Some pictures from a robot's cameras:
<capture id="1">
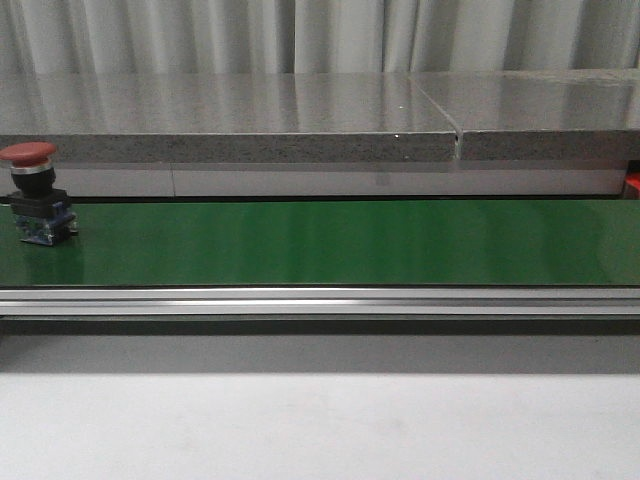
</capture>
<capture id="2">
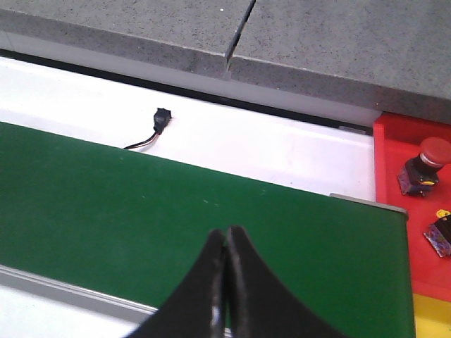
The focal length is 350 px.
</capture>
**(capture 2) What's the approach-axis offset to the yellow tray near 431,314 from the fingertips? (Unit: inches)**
6.9 inches

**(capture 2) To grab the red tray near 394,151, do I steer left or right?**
right

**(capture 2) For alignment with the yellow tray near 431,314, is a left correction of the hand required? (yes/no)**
no

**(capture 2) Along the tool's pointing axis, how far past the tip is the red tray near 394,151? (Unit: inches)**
14.5 inches

